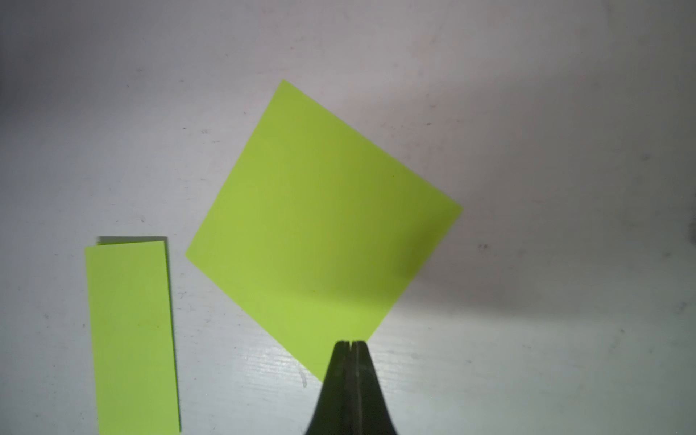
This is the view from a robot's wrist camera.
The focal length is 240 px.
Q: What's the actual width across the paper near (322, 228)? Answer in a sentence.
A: The paper near (322, 228) is approximately 116mm in width.
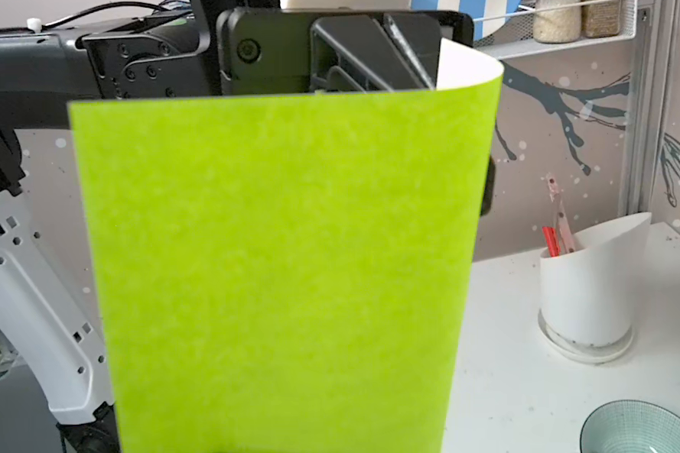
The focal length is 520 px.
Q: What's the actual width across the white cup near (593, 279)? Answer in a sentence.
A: The white cup near (593, 279) is approximately 110mm in width.
